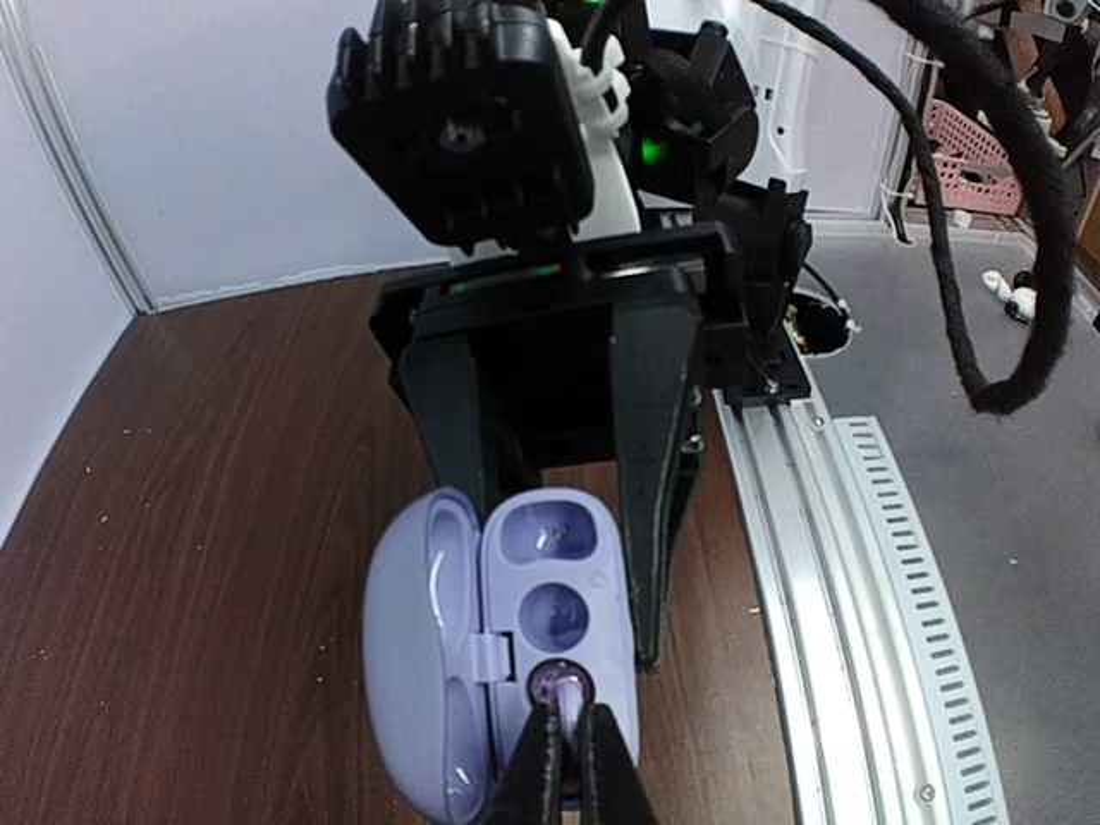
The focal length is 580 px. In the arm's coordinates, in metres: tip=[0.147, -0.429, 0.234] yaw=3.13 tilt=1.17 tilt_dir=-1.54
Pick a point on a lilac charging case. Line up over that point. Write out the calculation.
Lilac charging case: at (554, 569)
Spot straight below the gripper: (611, 819)
Error right in the image ≈ -0.001 m
Error up in the image ≈ 0.027 m
Image right, in the arm's axes = (cos(yaw), sin(yaw)) = (cos(3.13), sin(3.13)) = (-1.000, 0.012)
Image up, in the arm's axes = (-sin(yaw), cos(yaw)) = (-0.012, -1.000)
Move = error right * image right + error up * image up = -0.001 * (-1.000, 0.012) + 0.027 * (-0.012, -1.000) = (0.001, -0.027) m
Goal = tip + move = (0.147, -0.429) + (0.001, -0.027) = (0.148, -0.456) m
Length of the move = sqrt(0.001^2 + (-0.027)^2) = 0.027 m
Lined up before moving (within 0.02 m)? 0.027 >= 0.02, so no
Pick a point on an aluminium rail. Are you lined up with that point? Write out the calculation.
Aluminium rail: at (825, 569)
Spot straight below the gripper: (611, 819)
Error right in the image ≈ 0.143 m
Error up in the image ≈ 0.142 m
Image right, in the arm's axes = (cos(yaw), sin(yaw)) = (cos(3.13), sin(3.13)) = (-1.000, 0.012)
Image up, in the arm's axes = (-sin(yaw), cos(yaw)) = (-0.012, -1.000)
Move = error right * image right + error up * image up = 0.143 * (-1.000, 0.012) + 0.142 * (-0.012, -1.000) = (-0.145, -0.140) m
Goal = tip + move = (0.147, -0.429) + (-0.145, -0.140) = (0.002, -0.569) m
Length of the move = sqrt((-0.145)^2 + (-0.140)^2) = 0.202 m
Lined up (within 0.02 m)? 0.202 >= 0.02, so no
